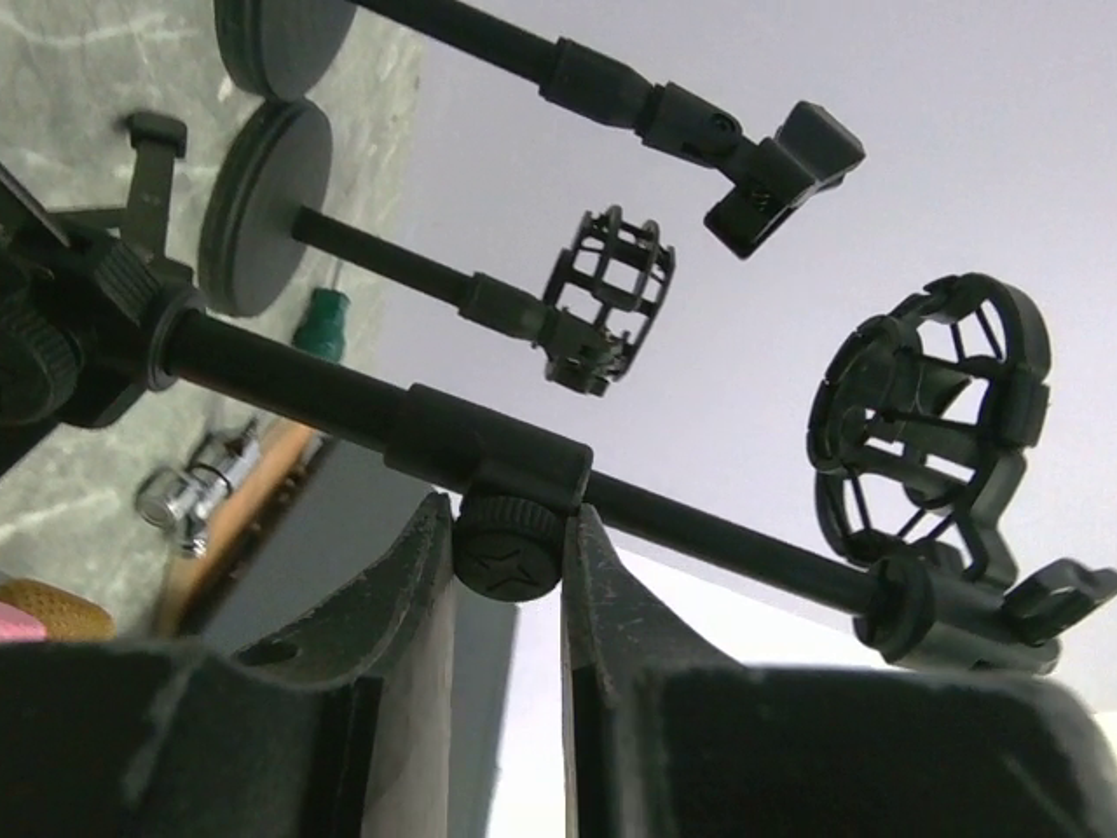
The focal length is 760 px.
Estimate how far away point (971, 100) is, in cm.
49.2
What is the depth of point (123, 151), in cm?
23.5
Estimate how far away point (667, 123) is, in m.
0.295
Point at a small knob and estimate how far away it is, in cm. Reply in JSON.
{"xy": [508, 545], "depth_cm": 12.7}
